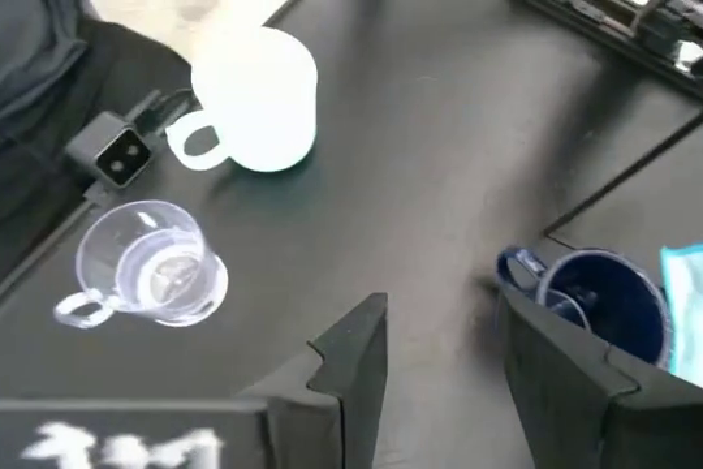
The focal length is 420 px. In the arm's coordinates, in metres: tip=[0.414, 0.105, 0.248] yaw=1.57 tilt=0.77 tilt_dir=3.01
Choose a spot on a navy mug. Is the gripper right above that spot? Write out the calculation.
Navy mug: pixel (598, 280)
Spot straight below the gripper: (373, 379)
Gap right in the image ≈ 0.170 m
Gap up in the image ≈ 0.072 m
Image right, in the arm's axes = (cos(yaw), sin(yaw)) = (cos(1.57), sin(1.57)) = (0.001, 1.000)
Image up, in the arm's axes = (-sin(yaw), cos(yaw)) = (-1.000, 0.001)
Move = gap right * image right + gap up * image up = 0.170 * (0.001, 1.000) + 0.072 * (-1.000, 0.001) = (-0.072, 0.170) m
Target = tip + move = (0.414, 0.105) + (-0.072, 0.170) = (0.342, 0.275) m
Length of the move = sqrt((-0.072)^2 + 0.170^2) = 0.185 m
Lined up (within 0.02 m)? 0.185 >= 0.02, so no
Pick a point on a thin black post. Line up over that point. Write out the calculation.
Thin black post: pixel (658, 150)
Spot straight below the gripper: (373, 379)
Gap right in the image ≈ 0.188 m
Gap up in the image ≈ 0.147 m
Image right, in the arm's axes = (cos(yaw), sin(yaw)) = (cos(1.57), sin(1.57)) = (0.001, 1.000)
Image up, in the arm's axes = (-sin(yaw), cos(yaw)) = (-1.000, 0.001)
Move = gap right * image right + gap up * image up = 0.188 * (0.001, 1.000) + 0.147 * (-1.000, 0.001) = (-0.147, 0.188) m
Target = tip + move = (0.414, 0.105) + (-0.147, 0.188) = (0.267, 0.293) m
Length of the move = sqrt((-0.147)^2 + 0.188^2) = 0.239 m
Already lined up (within 0.02 m)? 0.239 >= 0.02, so no
